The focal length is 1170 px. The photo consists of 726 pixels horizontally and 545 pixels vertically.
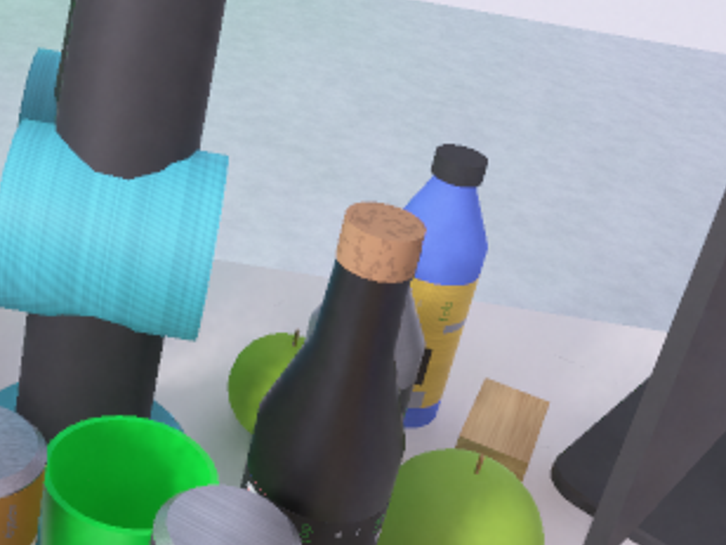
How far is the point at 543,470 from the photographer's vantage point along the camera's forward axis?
724 mm

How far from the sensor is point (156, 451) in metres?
0.502

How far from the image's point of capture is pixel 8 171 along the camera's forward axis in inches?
19.08

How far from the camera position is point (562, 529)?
2.229 feet

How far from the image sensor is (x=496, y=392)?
684 millimetres

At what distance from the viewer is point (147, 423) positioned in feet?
1.633

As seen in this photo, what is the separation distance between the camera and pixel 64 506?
0.442m

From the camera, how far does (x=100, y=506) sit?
1.672 feet

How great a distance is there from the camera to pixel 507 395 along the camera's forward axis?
2.246 ft
